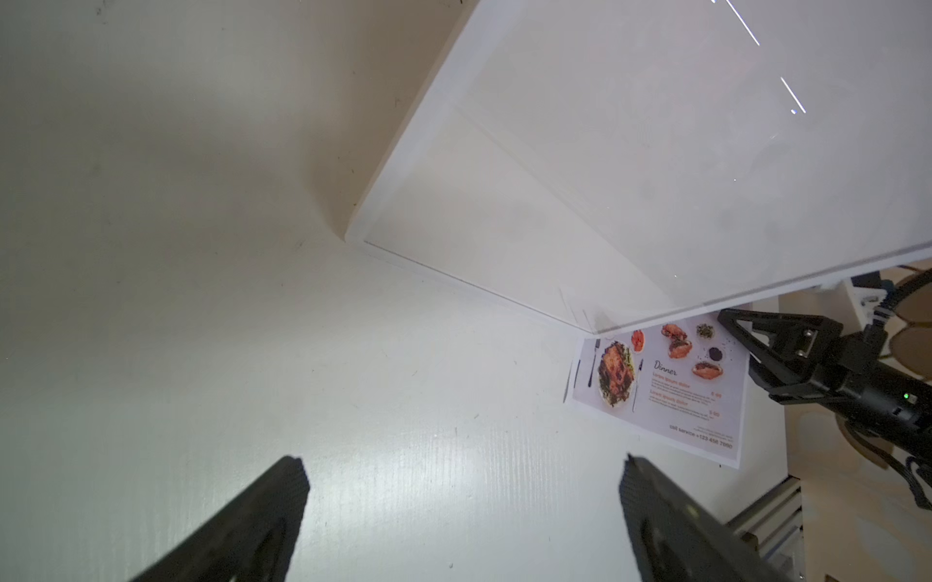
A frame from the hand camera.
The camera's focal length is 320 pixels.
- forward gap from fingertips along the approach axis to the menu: 8.6 inches
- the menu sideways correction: Right: 8.6 inches
